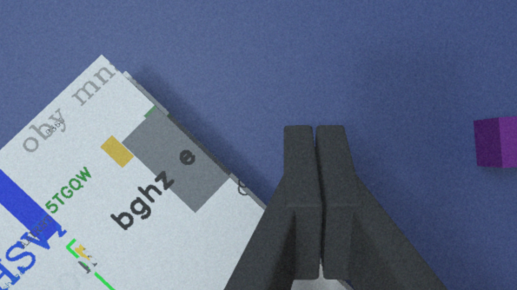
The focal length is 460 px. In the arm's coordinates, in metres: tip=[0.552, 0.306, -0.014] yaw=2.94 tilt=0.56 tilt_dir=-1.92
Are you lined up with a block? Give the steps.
Block: pixel (512, 141)
Where the gripper would land: (301, 157)
Error right in the image ≈ 0.075 m
Error up in the image ≈ 0.005 m
Image right, in the arm's axes = (cos(yaw), sin(yaw)) = (cos(2.94), sin(2.94)) = (-0.980, 0.200)
Image up, in the arm's axes = (-sin(yaw), cos(yaw)) = (-0.200, -0.980)
Move = error right × image right + error up × image up = 0.075 × (-0.980, 0.200) + 0.005 × (-0.200, -0.980) = (-0.074, 0.010) m
Goal = tip + move = (0.552, 0.306) + (-0.074, 0.010) = (0.478, 0.316) m
Distance to move = √((-0.074)² + 0.010²) = 0.075 m
Lined up (within 0.02 m)? 0.075 ≥ 0.02, so no
